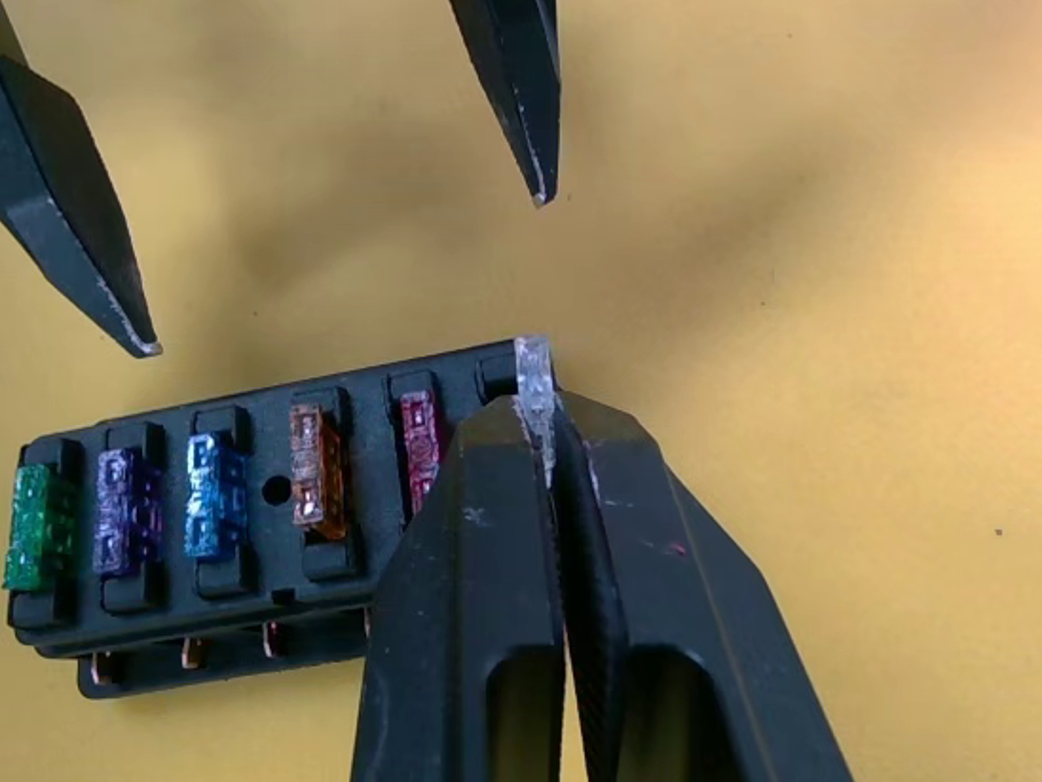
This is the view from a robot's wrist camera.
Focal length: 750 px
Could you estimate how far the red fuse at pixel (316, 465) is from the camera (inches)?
Around 4.5 inches.

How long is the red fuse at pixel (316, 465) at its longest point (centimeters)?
Somewhere around 2.0 centimeters.

